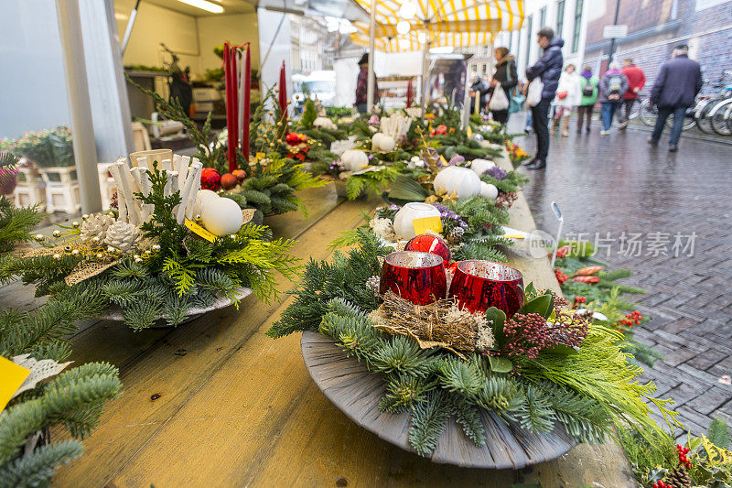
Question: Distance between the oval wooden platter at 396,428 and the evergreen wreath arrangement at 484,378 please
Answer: 103 millimeters

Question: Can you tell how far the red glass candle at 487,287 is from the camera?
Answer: 612 millimeters

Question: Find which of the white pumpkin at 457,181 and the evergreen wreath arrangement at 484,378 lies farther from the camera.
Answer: The white pumpkin

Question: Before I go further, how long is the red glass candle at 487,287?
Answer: 85 millimeters

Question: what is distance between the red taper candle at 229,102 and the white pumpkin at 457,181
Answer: 544 millimeters

